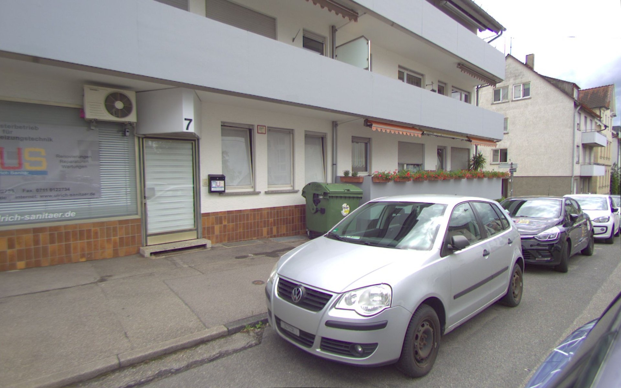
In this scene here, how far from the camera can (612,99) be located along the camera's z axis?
34.6 m

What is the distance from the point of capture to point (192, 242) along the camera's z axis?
6563 millimetres

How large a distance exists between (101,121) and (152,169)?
47.9 inches

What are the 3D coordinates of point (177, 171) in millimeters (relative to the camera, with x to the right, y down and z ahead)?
(-2728, -377, 6776)

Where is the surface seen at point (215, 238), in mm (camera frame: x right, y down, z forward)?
(-2049, 1048, 7268)

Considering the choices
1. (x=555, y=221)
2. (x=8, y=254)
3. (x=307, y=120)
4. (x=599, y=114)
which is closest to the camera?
(x=8, y=254)

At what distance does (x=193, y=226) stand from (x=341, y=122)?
5.01 meters

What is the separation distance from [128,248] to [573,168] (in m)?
30.9

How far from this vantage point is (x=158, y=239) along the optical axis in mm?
6514

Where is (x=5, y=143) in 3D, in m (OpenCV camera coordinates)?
(-4.71, -0.71, 5.02)

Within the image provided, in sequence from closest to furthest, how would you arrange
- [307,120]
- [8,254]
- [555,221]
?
[8,254], [555,221], [307,120]

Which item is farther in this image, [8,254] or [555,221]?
[555,221]

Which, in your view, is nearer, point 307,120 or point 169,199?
point 169,199

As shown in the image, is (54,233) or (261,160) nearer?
(54,233)

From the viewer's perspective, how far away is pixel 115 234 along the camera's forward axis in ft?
19.7

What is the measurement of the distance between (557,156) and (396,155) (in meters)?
21.9

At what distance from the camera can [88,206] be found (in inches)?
225

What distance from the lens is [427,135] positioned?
13.2m

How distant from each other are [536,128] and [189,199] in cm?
2987

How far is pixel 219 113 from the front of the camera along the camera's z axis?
23.9ft

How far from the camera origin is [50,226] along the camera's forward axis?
17.6 feet

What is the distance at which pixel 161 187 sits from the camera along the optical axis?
661 cm

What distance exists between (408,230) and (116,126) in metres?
5.46
